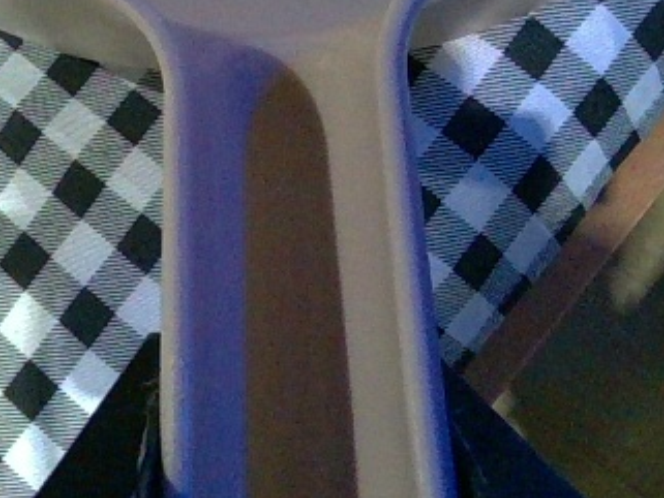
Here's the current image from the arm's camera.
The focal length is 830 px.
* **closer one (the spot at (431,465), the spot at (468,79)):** spot at (431,465)
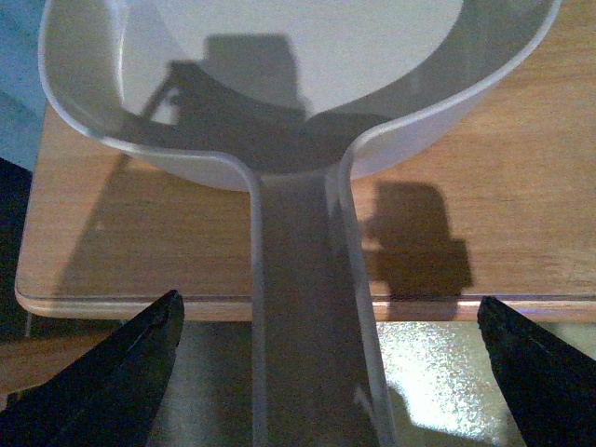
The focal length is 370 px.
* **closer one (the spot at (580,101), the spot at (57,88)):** spot at (57,88)
